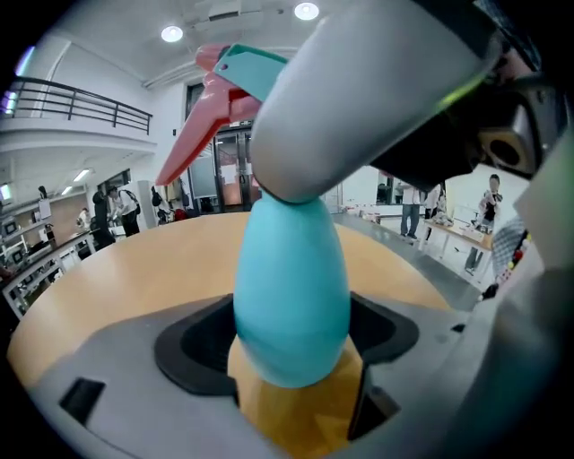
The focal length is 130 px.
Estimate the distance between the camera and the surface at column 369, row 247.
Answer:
11.0 inches
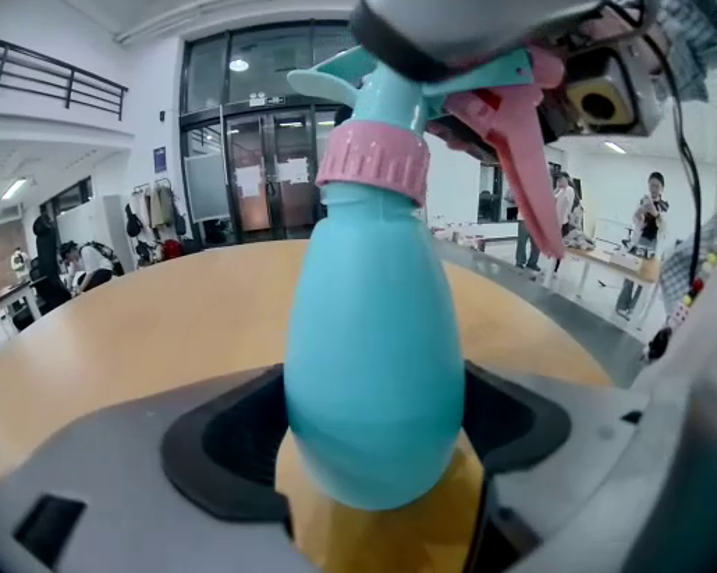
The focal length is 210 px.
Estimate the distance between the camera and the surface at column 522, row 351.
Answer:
6.5 inches
